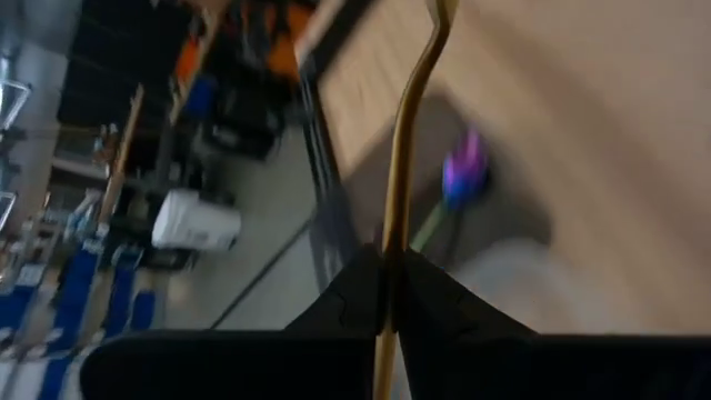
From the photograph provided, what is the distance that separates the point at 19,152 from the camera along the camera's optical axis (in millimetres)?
3984

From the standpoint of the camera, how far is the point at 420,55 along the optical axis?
0.434 m

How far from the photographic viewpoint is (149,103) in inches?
145.74

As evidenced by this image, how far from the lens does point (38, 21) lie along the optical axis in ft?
12.265

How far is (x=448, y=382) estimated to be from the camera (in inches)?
2.43

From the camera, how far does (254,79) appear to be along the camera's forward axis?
2.898 m

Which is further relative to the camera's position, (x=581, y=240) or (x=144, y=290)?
(x=144, y=290)

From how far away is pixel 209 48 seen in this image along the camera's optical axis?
8.488 ft

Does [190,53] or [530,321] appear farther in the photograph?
[190,53]

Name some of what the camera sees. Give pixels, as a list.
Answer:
- gold spoon [410,122]

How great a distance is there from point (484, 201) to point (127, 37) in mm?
4613

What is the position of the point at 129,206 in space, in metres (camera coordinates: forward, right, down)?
(3.597, -2.296, 0.025)

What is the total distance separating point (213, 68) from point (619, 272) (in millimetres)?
3291

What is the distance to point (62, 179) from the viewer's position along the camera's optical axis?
4.119 meters

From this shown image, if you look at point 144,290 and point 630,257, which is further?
point 144,290

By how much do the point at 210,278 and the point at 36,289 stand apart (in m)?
2.165

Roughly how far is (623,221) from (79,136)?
5367 mm

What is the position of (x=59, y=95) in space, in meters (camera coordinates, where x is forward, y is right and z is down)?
(4.017, -3.361, -1.224)
